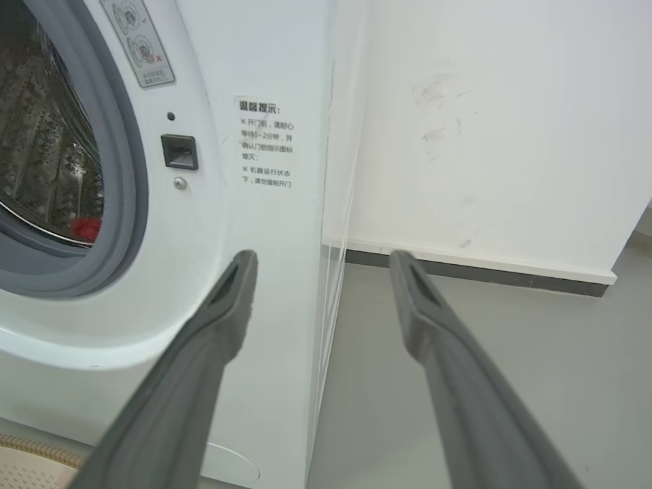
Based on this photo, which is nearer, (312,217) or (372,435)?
(312,217)

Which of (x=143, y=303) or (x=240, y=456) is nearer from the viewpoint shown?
(x=143, y=303)

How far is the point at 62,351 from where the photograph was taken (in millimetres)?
360

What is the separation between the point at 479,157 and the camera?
755 mm

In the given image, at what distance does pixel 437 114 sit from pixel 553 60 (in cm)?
23.0

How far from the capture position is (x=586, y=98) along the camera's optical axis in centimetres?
66.2

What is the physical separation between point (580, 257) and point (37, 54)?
120.2 centimetres

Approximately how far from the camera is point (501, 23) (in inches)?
24.55

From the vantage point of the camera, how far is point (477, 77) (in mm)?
677

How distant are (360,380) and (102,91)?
59.6cm

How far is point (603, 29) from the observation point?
599mm

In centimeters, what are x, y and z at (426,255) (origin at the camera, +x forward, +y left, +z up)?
(88.6, -26.1, -2.7)

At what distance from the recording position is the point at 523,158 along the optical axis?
29.08 inches

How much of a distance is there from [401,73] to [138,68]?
2.048ft

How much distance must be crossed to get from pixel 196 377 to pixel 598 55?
2.840 feet

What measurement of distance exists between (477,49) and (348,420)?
2.405ft

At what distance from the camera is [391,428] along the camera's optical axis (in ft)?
1.843

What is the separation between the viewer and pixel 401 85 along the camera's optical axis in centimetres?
71.0

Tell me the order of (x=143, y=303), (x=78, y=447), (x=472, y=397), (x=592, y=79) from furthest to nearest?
(x=592, y=79) → (x=78, y=447) → (x=143, y=303) → (x=472, y=397)

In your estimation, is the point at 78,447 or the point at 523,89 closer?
the point at 78,447

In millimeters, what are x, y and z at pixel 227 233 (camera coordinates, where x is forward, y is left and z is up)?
(224, 67, 8)

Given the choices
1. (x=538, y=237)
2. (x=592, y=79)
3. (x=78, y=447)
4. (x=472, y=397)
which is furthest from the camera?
(x=538, y=237)

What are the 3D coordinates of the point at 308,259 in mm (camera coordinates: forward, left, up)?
(225, 12, -10)
